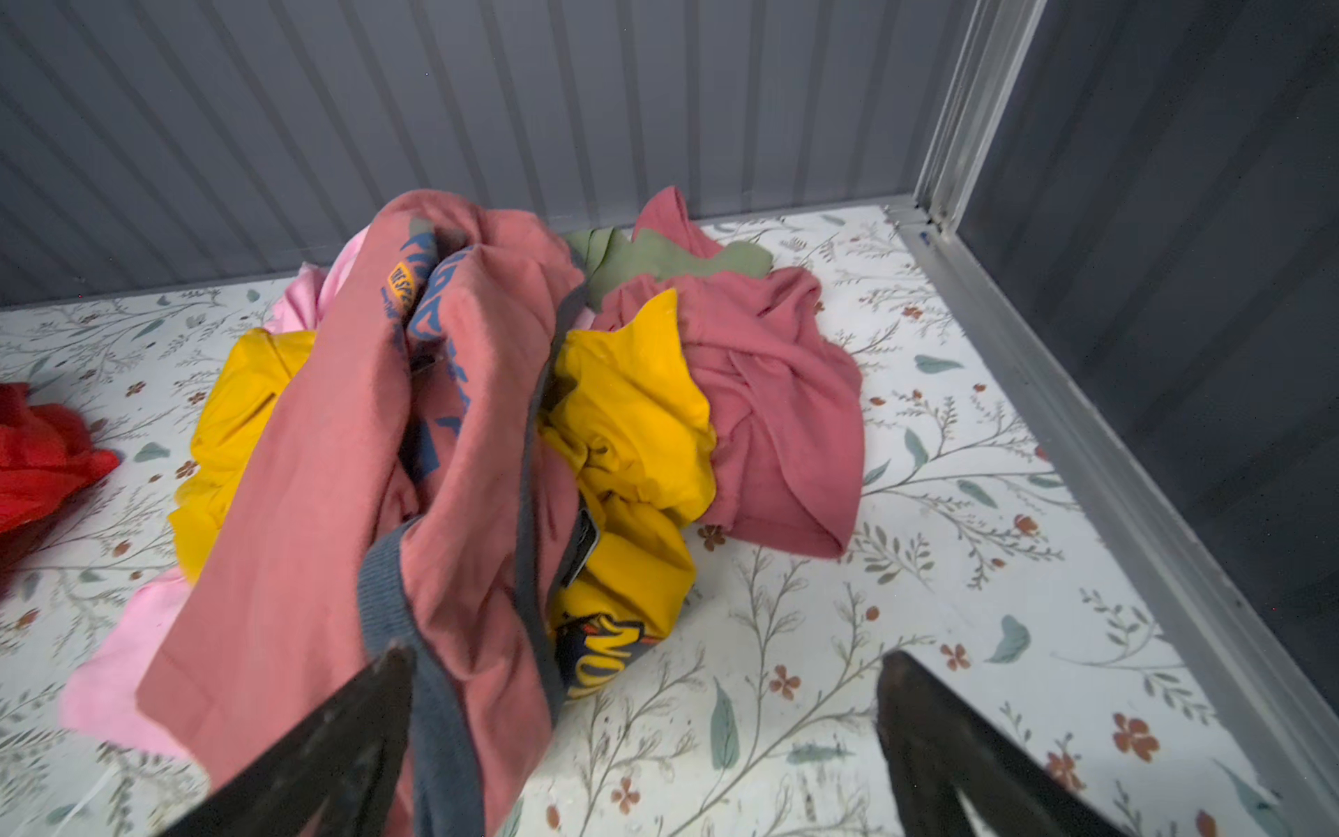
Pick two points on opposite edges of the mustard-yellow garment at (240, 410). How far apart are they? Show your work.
Actual span ≈ 14.2 cm
Endpoints: (175, 543), (279, 334)
Span in the image = √((279 − 175)² + (543 − 334)²) = 233 px
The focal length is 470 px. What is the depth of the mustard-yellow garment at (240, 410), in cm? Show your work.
Distance from the camera = focal length × actual span / span in the image = 470 × 14.2 / 233 = 28.6 cm
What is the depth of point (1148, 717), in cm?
20.6
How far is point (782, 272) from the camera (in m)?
0.38
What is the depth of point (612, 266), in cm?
43.2
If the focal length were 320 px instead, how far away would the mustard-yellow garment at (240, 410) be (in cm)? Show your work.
Distance from the camera = focal length × actual span / span in the image = 320 × 14.2 / 233 = 19.5 cm
